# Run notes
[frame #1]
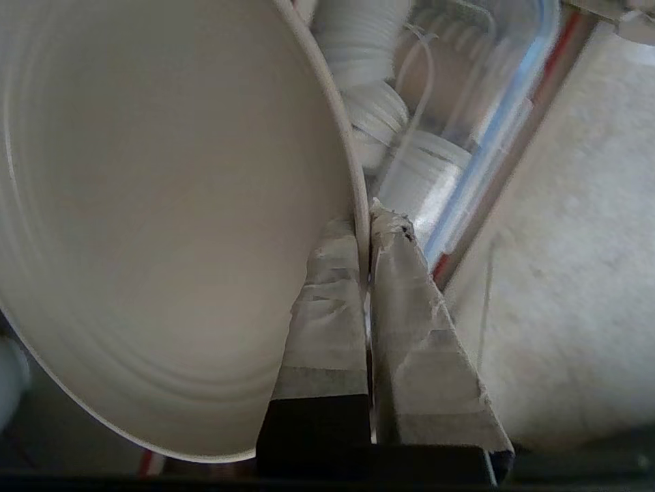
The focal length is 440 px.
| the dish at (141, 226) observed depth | 19.8cm |
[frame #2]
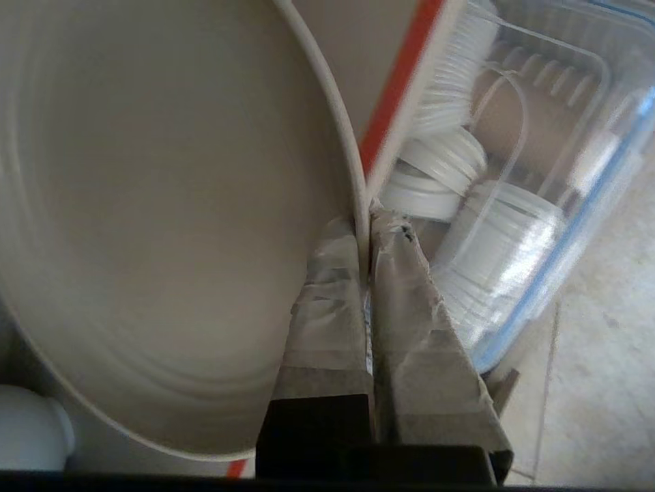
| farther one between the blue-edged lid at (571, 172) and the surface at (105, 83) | The blue-edged lid at (571, 172) |
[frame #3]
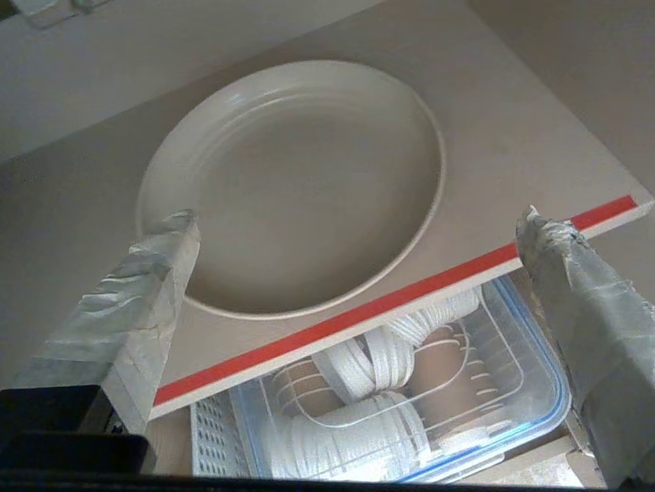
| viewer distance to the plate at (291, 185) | 30.6cm |
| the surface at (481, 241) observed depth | 25.5cm |
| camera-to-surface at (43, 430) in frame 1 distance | 40.3cm |
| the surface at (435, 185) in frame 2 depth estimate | 37.4cm |
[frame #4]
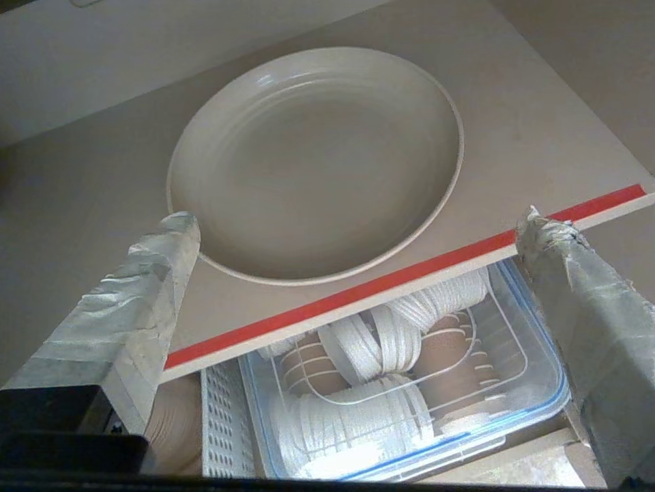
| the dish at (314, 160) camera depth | 32.3cm |
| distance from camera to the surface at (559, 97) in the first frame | 48.7cm |
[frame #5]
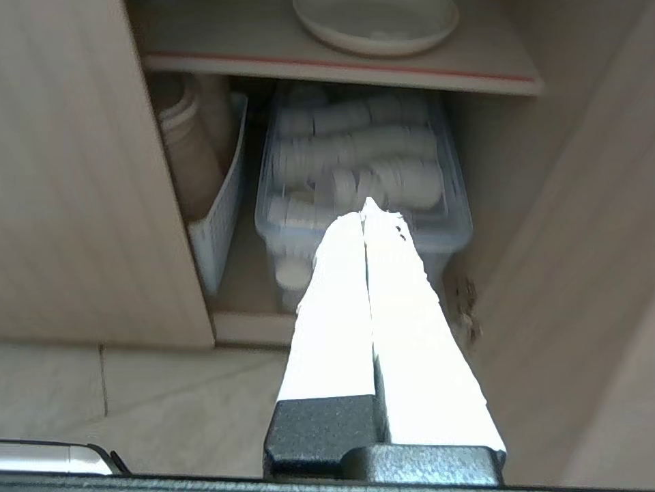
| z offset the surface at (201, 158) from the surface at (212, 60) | 15.9cm |
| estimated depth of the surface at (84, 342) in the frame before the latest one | 7.7cm |
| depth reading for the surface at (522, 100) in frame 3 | 29.8cm |
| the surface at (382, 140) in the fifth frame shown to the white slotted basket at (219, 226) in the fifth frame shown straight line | 30.7cm |
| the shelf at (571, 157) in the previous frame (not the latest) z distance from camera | 27.8cm |
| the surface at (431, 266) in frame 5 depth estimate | 64.3cm |
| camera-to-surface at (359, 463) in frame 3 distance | 39.4cm |
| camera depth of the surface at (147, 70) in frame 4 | 38.5cm |
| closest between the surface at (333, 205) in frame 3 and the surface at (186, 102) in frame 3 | The surface at (333, 205) in frame 3 |
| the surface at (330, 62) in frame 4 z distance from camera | 34.6cm |
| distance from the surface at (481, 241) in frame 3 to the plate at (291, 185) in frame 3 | 13.2cm |
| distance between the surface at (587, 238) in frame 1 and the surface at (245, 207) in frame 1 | 57.1cm |
